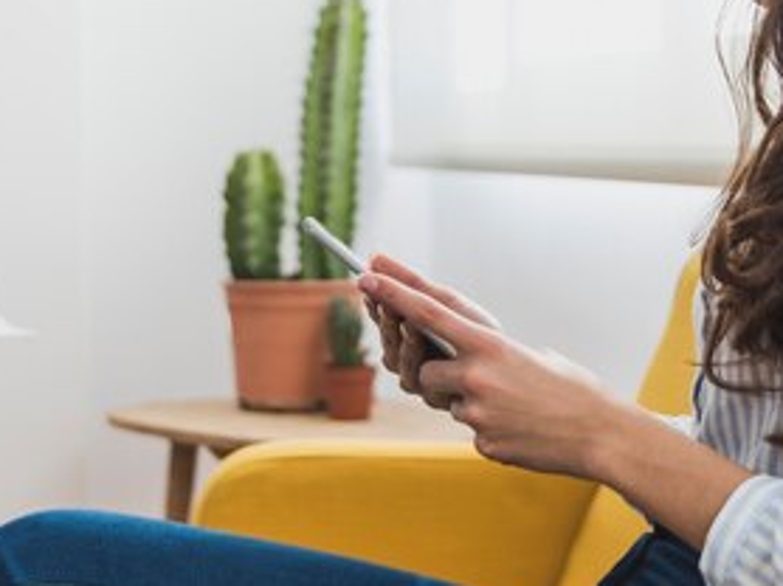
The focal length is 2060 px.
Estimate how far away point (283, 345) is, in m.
3.24
